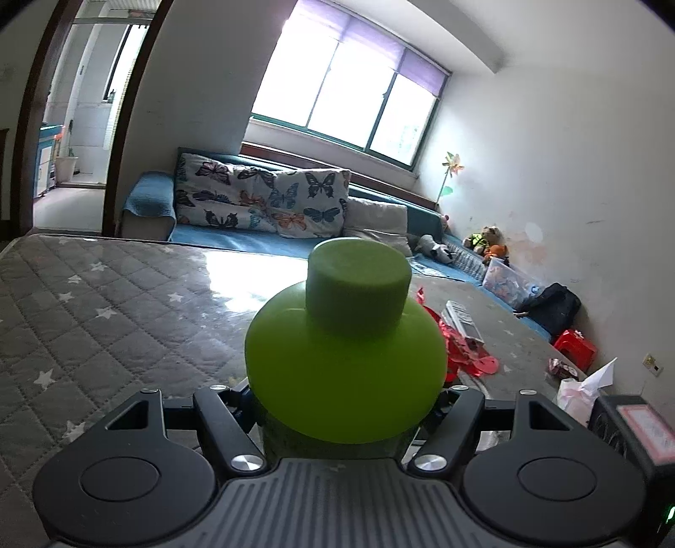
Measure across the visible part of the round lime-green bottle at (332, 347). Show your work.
Physical size ≈ 6.5 cm
Opposite edges: (245, 350), (444, 345)
Size in the image = √((444 − 245)² + (350 − 345)²) = 199 px
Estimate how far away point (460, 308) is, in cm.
66.7
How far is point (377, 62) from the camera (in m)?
2.54
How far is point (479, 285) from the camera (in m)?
2.33
